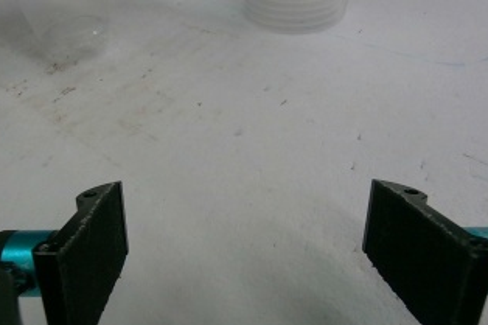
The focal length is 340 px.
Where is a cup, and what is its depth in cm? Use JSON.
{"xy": [288, 16], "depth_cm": 21.1}
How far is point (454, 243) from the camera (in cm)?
6.6
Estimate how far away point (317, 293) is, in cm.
11.4
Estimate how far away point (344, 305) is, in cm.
11.0
